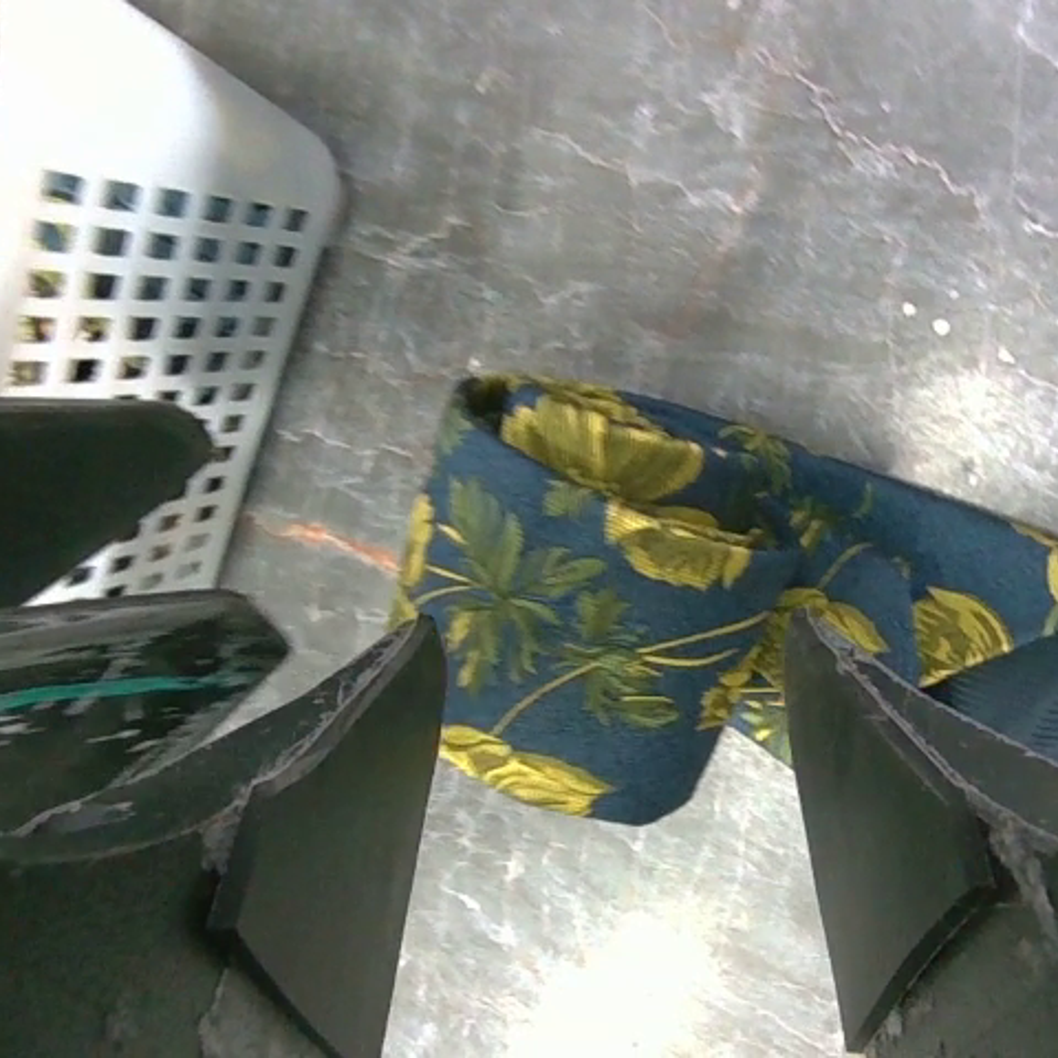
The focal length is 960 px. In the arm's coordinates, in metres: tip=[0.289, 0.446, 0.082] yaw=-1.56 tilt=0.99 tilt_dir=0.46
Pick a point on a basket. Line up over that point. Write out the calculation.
Basket: pixel (155, 186)
Going straight down, the gripper lands at: (617, 637)
Gap right in the image ≈ -0.120 m
Gap up in the image ≈ 0.091 m
Image right, in the arm's axes = (cos(yaw), sin(yaw)) = (cos(-1.56), sin(-1.56)) = (0.011, -1.000)
Image up, in the arm's axes = (-sin(yaw), cos(yaw)) = (1.000, 0.011)
Move = gap right * image right + gap up * image up = -0.120 * (0.011, -1.000) + 0.091 * (1.000, 0.011) = (0.090, 0.121) m
Goal = tip + move = (0.289, 0.446) + (0.090, 0.121) = (0.379, 0.567) m
Distance to move = sqrt(0.090^2 + 0.121^2) = 0.151 m
Already lined up (within 0.02 m)? 0.151 >= 0.02, so no
